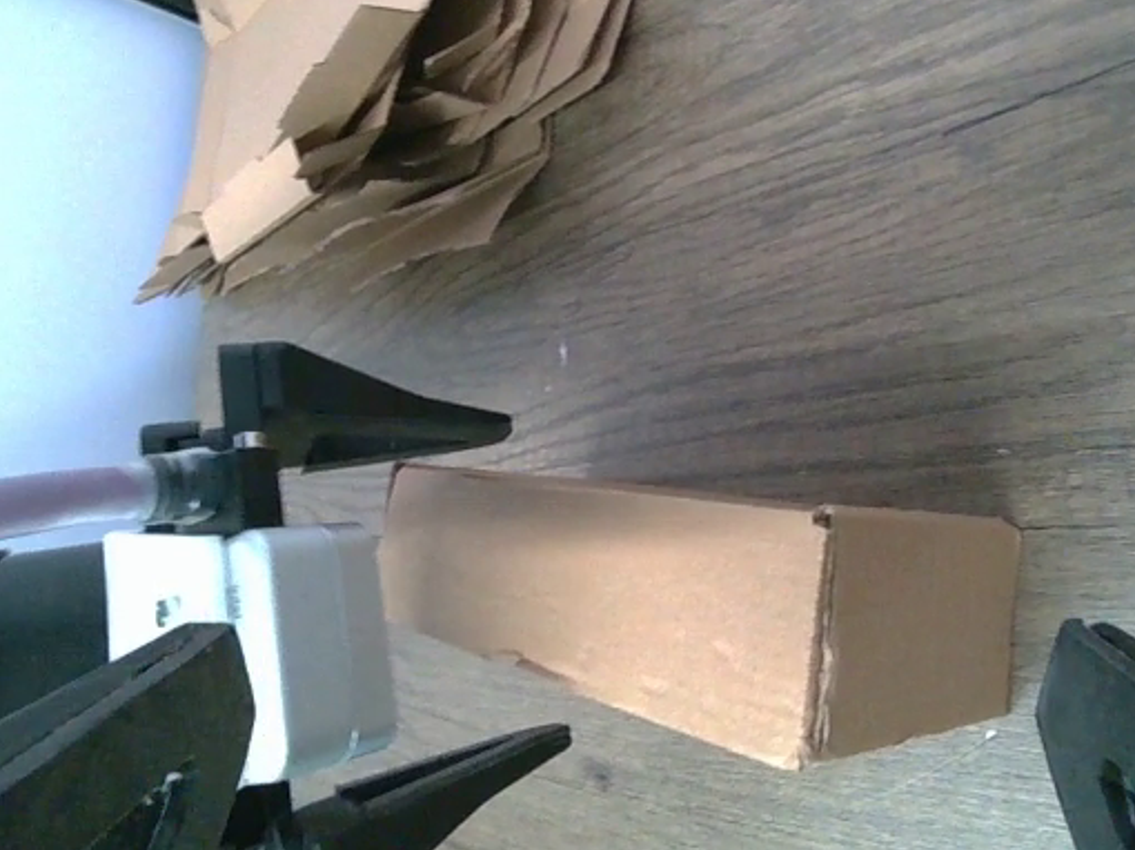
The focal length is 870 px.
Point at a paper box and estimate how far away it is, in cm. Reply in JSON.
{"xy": [793, 637], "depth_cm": 17.8}
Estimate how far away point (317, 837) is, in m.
0.19
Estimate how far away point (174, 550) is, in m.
0.15
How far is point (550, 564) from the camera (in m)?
0.24
